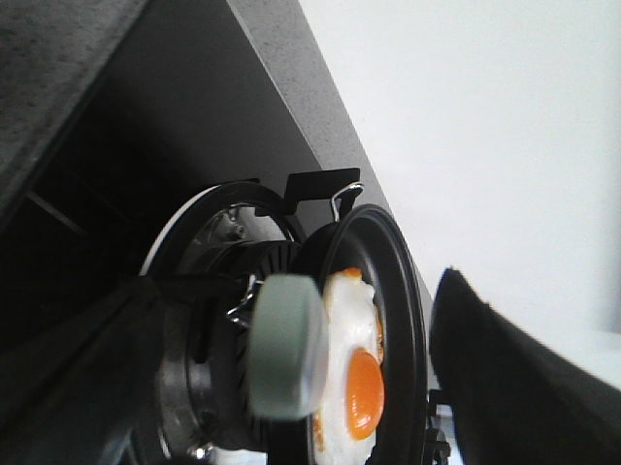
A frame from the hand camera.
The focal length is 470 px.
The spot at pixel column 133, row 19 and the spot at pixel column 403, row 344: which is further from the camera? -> The spot at pixel column 403, row 344.
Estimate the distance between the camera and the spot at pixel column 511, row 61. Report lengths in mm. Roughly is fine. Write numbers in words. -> Four hundred three millimetres.
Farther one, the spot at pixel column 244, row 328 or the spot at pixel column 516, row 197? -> The spot at pixel column 516, row 197.
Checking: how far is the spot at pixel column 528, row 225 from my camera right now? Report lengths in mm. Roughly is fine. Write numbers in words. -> Five hundred eighty-four millimetres.
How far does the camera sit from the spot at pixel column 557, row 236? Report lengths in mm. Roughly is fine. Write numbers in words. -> Five hundred ninety-three millimetres.
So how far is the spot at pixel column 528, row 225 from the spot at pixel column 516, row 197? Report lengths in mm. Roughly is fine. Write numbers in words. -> Sixty millimetres.
